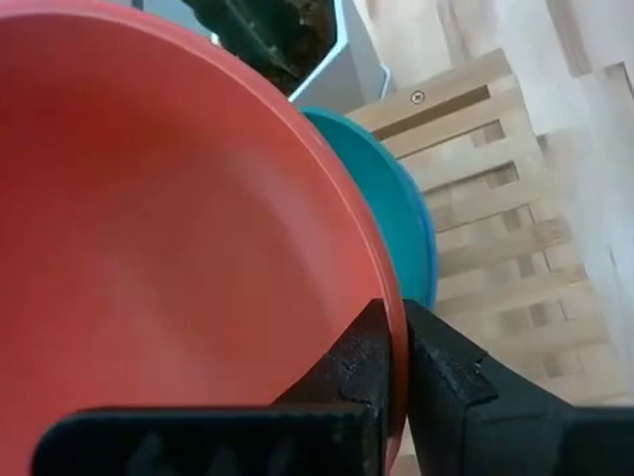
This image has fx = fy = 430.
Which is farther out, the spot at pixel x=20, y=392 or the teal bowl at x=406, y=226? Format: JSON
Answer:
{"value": "teal bowl at x=406, y=226"}
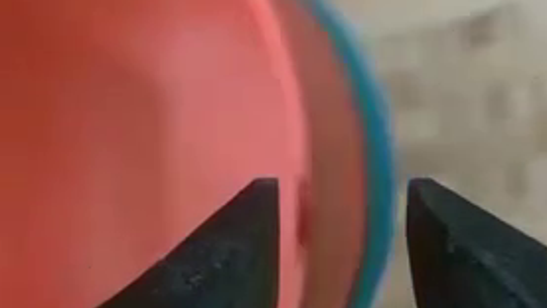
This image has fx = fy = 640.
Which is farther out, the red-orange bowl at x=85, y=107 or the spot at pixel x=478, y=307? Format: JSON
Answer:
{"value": "red-orange bowl at x=85, y=107"}
